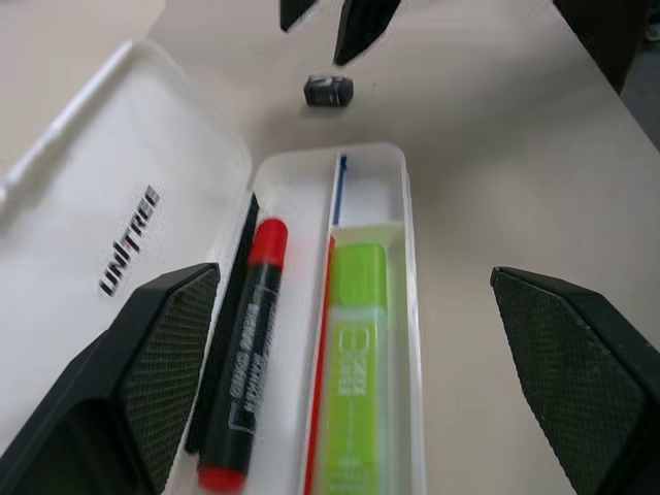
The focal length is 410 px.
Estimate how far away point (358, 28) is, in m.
0.191
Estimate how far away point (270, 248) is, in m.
0.194
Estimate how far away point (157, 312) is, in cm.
6.8
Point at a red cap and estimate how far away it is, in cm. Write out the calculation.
Pixel: (269, 246)
Edges: (253, 241), (285, 245)
Span in the image = sqrt((285 - 253)^2 + (245 - 241)^2) = 32 px
True span: about 1.5 cm
Distance from the camera = focal length * true span / span in the image = 410 * 1.5 / 32 = 19.2 cm
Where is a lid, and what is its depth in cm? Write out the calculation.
Pixel: (358, 270)
Edges: (331, 275), (386, 275)
Span in the image = 386 - 331 = 55 px
True span: about 2.5 cm
Distance from the camera = focal length * true span / span in the image = 410 * 2.5 / 55 = 18.6 cm
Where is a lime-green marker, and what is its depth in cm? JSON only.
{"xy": [352, 458], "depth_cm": 14.1}
